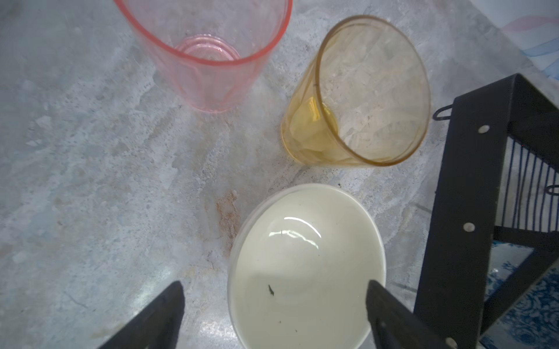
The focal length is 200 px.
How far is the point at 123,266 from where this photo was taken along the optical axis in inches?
5.85

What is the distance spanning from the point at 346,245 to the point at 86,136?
21.9 cm

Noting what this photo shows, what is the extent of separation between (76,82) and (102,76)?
17 mm

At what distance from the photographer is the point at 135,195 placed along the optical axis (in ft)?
0.50

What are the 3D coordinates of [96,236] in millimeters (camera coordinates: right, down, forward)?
(-132, 40, 144)

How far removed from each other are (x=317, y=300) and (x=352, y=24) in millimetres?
193

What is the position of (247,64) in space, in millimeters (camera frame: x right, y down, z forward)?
(-13, -51, 92)

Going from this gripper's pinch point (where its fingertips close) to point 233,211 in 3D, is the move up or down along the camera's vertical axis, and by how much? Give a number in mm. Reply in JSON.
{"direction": "up", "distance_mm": 24}

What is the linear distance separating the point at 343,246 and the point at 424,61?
0.842ft

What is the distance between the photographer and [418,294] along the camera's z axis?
0.658 ft

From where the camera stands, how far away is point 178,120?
16.5cm

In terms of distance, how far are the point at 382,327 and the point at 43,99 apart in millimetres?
244

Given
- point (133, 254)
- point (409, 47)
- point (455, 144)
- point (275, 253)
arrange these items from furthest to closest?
1. point (455, 144)
2. point (275, 253)
3. point (133, 254)
4. point (409, 47)

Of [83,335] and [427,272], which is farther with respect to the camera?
[427,272]

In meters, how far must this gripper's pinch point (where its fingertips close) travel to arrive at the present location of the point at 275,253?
0.09

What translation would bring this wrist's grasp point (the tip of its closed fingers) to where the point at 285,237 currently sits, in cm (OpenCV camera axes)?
(1.1, 0.2, 9.3)

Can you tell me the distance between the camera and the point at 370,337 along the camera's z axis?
0.21 metres

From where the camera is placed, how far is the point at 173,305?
3.27 inches

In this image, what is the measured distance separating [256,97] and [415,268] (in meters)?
0.26

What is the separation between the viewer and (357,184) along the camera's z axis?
21.5 cm

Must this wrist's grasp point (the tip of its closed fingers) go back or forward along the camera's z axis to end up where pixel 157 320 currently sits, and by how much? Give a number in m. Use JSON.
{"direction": "back", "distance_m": 0.021}

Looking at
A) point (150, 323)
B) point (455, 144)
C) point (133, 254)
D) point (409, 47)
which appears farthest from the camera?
point (455, 144)

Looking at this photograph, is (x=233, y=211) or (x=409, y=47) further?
(x=233, y=211)

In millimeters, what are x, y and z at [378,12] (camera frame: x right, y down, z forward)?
(127, -190, 239)

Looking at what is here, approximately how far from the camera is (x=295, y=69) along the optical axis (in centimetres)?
20.0

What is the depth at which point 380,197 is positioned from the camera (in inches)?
8.82
